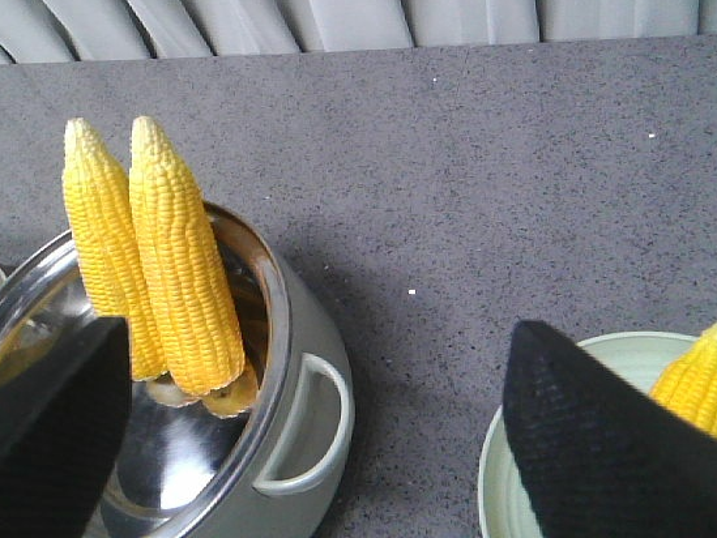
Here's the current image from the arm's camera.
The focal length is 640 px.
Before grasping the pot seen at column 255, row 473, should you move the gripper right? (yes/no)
No
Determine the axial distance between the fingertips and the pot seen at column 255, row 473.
14.9 centimeters
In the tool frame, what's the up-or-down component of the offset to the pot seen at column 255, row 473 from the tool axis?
Down by 16.4 centimeters
